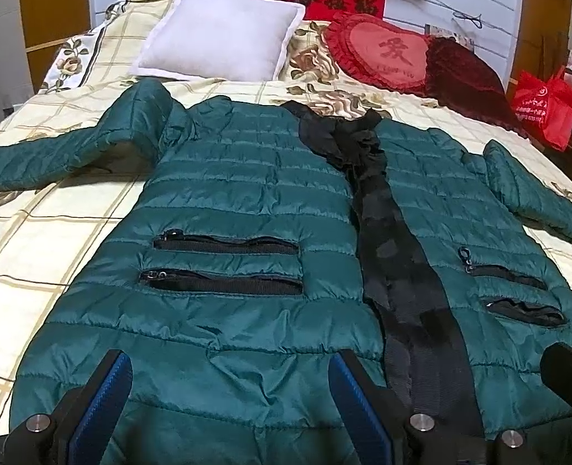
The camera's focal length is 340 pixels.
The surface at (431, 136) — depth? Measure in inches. 20.1 in
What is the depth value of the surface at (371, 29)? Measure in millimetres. 1063 mm
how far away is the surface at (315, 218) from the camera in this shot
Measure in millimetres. 289 mm
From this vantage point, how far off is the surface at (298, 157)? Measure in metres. 0.394 m
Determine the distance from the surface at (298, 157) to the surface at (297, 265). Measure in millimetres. 191 mm
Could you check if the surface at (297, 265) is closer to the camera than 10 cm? No
